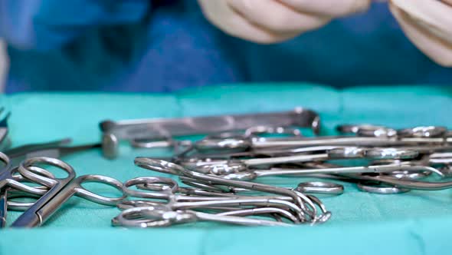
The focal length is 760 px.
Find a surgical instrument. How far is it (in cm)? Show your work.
Pixel: (199, 126)
Opposite edges: (103, 135), (317, 115)
Size in pixels = sqrt((317 - 103)^2 + (135 - 115)^2) = 215 px
True size ≈ 19.5 cm
Distance = focal length * true size / size in pixels = 760 * 19.5 / 215 = 68.9 cm
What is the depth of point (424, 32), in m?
0.623
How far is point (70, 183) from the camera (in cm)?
51.8
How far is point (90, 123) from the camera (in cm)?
68.6
